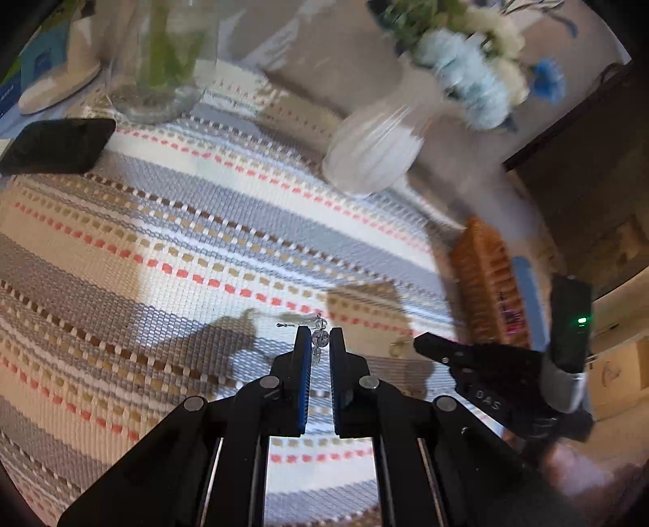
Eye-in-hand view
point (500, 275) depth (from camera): 395 millimeters
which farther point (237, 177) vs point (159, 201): Point (237, 177)
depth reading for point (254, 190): 226 millimeters
